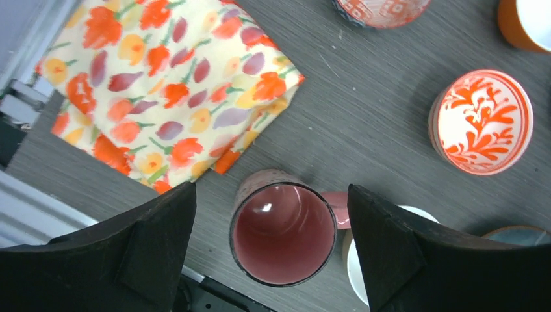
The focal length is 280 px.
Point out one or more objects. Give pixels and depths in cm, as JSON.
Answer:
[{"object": "pink cup", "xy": [284, 234], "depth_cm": 32.2}, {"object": "orange floral cloth", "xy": [162, 85], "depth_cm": 28.5}]

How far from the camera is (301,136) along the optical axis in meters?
0.34

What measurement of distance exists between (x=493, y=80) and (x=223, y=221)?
1.138 ft

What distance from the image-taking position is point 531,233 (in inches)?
13.88

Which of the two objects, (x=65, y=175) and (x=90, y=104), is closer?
(x=90, y=104)

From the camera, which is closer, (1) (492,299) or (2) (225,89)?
(1) (492,299)

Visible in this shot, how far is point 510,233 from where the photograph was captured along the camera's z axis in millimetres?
349

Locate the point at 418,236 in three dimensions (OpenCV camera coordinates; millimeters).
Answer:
(42, 23, 81)

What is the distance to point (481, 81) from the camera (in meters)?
0.31

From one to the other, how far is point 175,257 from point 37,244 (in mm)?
298

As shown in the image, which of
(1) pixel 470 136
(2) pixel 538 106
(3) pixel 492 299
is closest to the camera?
(3) pixel 492 299

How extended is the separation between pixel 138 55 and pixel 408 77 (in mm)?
312

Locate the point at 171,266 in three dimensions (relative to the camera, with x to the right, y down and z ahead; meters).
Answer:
(-0.043, 0.045, 0.116)

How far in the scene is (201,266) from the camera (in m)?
0.33

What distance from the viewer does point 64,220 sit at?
1.031 ft

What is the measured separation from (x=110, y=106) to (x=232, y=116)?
0.418 feet

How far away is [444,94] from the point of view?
293 mm

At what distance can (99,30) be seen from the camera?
0.28 meters
